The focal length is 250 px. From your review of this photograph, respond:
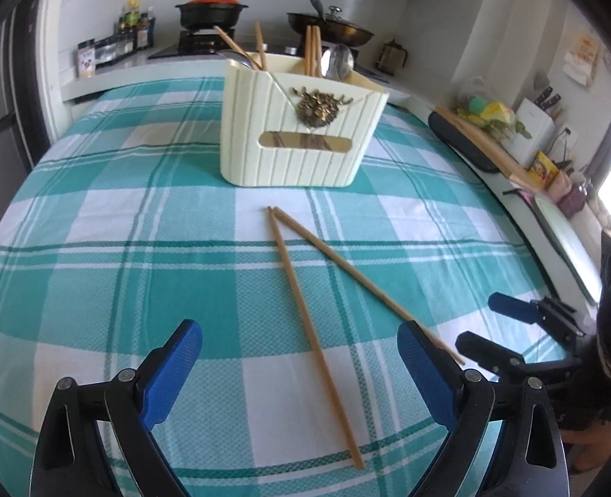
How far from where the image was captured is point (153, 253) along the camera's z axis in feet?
0.60

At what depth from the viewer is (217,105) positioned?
0.39 m

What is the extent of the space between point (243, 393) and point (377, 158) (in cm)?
36.8

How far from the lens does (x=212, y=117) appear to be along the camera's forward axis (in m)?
0.35

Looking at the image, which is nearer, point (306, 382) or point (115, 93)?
point (306, 382)

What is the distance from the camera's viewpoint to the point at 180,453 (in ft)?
0.32

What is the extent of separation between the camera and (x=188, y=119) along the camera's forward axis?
33.4 centimetres

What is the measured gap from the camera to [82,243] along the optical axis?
163 millimetres

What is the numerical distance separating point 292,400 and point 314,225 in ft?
0.52

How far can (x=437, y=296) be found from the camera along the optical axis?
22.5 cm

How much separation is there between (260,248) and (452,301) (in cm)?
20.1

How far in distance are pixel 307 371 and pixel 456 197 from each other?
37.9 centimetres

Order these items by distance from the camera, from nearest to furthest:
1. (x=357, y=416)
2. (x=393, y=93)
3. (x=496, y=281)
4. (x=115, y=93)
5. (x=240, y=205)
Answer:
1. (x=357, y=416)
2. (x=240, y=205)
3. (x=496, y=281)
4. (x=115, y=93)
5. (x=393, y=93)

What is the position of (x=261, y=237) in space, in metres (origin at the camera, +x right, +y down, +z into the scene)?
(-0.039, -0.010, 0.219)

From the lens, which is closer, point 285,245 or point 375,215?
point 285,245

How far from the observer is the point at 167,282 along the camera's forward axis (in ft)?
0.56

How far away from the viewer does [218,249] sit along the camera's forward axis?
20.1 cm

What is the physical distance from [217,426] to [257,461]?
34 millimetres

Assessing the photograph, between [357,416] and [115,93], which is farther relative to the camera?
[115,93]

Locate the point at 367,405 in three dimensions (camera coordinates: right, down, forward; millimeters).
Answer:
(44, 108, 145)

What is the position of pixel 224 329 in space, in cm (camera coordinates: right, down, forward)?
(-5.6, 5.6, 16.1)

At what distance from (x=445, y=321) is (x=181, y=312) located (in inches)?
9.05

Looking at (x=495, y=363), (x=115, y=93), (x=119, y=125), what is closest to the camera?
(x=495, y=363)
